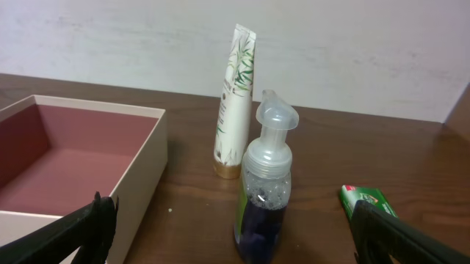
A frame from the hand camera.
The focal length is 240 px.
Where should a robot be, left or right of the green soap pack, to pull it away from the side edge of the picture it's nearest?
Left

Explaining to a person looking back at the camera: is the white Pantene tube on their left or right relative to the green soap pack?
Right

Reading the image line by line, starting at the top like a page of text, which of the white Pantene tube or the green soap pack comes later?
The green soap pack

